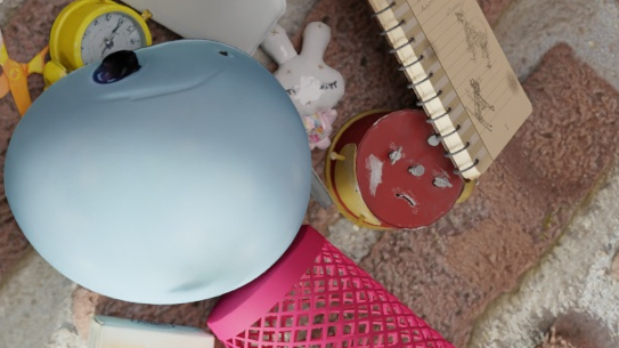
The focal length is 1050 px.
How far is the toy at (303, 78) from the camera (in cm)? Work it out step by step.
Opposite edges: (274, 26), (329, 144)
Real span: about 12.2 cm
Apparent span = sqrt((329 - 274)^2 + (144 - 26)^2) = 130 px
Depth = focal length * real span / apparent span = 1050 * 12.2 / 130 = 98.5 cm
